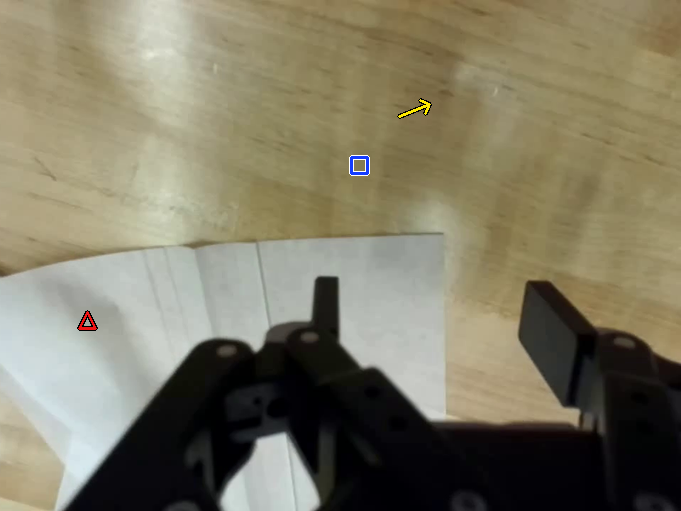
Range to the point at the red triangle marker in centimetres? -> ~21.6 cm
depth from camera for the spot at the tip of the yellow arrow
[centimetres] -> ~17.7 cm
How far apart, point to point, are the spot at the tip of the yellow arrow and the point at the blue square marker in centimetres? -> ~3.2 cm
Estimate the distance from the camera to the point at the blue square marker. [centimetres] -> ~18.8 cm
